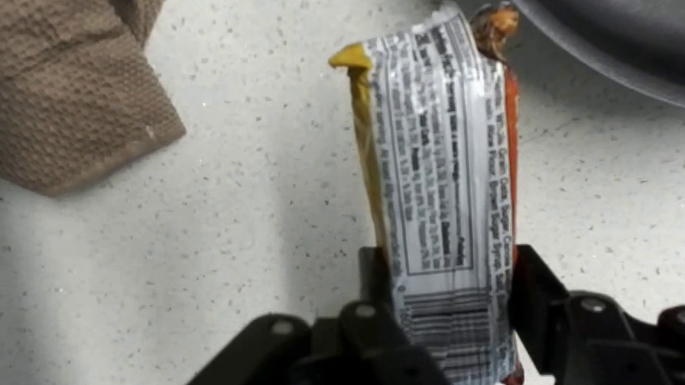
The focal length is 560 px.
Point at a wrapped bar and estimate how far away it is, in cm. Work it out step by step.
Position in the image: (443, 167)
Edges: (411, 27), (501, 380)
Size in pixels = sqrt((501 - 411)**2 + (380 - 27)**2) = 364 px
True size ~ 10.3 cm
Depth = focal length * true size / size in pixels = 560 * 10.3 / 364 = 15.8 cm
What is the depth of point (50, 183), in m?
0.284
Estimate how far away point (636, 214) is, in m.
0.271
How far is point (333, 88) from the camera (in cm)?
27.1
